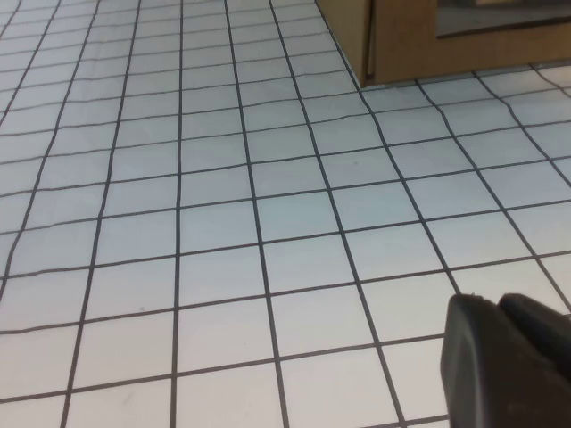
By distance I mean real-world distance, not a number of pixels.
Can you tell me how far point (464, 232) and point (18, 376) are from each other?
23.7 centimetres

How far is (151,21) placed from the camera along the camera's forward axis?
1.796 ft

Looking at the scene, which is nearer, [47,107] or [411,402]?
[411,402]

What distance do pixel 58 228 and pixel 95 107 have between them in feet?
0.467

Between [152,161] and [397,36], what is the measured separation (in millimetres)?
199

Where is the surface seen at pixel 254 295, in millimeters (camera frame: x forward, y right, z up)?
(275, -13, -38)

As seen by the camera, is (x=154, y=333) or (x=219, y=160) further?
(x=219, y=160)

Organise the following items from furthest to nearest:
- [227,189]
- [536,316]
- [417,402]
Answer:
[227,189]
[417,402]
[536,316]

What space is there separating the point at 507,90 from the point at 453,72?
0.042 metres

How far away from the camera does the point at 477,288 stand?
10.73 inches

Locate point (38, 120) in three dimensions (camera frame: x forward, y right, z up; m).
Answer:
(0.414, -0.183, 0.076)

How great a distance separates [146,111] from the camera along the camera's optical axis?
0.417 m

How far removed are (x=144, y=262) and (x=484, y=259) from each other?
7.14 inches

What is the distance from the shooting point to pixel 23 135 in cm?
39.9

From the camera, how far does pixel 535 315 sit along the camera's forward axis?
0.102 metres

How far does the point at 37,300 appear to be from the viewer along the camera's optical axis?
28.0cm

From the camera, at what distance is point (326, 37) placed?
500 mm

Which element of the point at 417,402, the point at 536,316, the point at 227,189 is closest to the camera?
the point at 536,316

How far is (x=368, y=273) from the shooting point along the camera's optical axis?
0.925 feet

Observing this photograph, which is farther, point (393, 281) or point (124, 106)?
point (124, 106)

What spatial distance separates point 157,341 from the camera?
25.9cm

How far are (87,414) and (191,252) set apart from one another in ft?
0.323

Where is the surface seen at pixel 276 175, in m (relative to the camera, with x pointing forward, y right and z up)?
(0.349, -0.002, 0.030)
